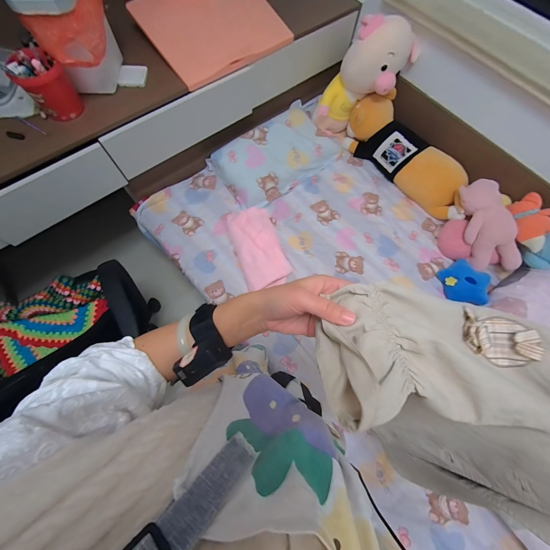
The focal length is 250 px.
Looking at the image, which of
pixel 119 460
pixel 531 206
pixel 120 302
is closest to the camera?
pixel 119 460

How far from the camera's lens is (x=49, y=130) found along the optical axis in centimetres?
76.1

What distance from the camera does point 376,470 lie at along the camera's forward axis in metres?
0.783

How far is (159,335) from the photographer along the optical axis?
32.8 centimetres

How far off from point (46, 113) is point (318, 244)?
985 mm

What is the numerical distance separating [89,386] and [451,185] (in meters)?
1.270

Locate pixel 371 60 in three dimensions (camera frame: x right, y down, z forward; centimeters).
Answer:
(35.8, -80.0, 94.7)

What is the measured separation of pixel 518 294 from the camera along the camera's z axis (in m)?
0.896

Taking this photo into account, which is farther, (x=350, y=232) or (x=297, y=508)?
(x=350, y=232)

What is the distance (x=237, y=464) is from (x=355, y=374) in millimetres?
116

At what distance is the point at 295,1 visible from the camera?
3.927 feet

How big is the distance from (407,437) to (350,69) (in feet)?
4.016

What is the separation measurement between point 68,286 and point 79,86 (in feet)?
1.978

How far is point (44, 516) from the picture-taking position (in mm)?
136

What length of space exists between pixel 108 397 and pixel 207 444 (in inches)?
3.98

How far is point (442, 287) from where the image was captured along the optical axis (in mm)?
979

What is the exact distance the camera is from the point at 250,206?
108.8cm

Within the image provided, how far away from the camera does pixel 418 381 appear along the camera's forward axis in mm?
211

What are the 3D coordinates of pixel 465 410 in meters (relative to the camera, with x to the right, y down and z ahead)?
(0.194, 0.138, 0.257)

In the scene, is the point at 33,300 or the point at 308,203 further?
the point at 308,203

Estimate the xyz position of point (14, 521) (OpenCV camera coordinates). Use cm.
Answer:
(-13.6, 12.9, 12.9)

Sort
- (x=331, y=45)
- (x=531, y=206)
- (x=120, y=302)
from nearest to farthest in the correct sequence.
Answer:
(x=120, y=302), (x=531, y=206), (x=331, y=45)
